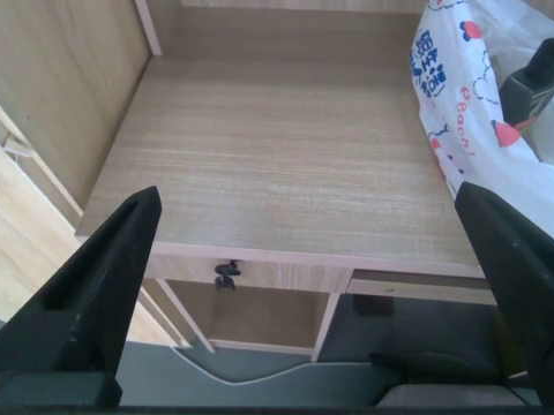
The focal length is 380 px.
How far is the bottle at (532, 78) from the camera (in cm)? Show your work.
Actual span ≈ 4.1 cm
Edges: (521, 69), (553, 94)
Span in pixels = sqrt((553 - 521)^2 + (94 - 69)^2) = 41 px
Depth = focal length * actual span / span in pixels = 380 * 4.1 / 41 = 38.0 cm
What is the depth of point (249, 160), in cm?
43.0
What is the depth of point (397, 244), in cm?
37.0
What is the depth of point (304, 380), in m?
0.898
